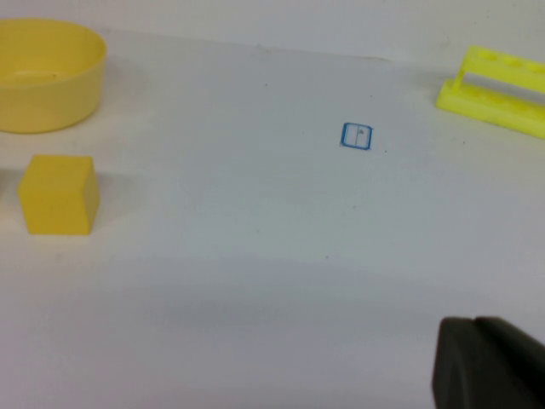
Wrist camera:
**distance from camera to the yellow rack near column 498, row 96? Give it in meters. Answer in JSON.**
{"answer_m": 0.490}

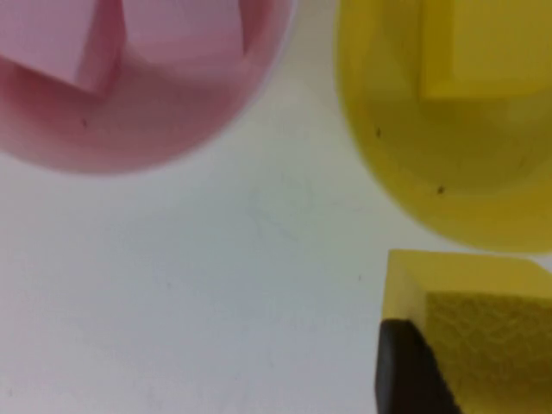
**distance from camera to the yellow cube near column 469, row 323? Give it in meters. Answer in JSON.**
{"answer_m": 0.107}

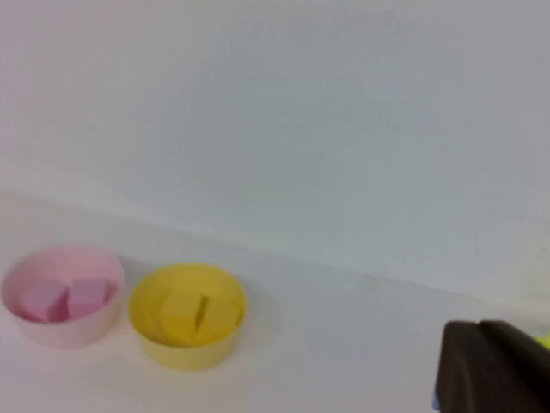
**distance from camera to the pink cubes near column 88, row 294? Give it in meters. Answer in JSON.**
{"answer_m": 0.553}

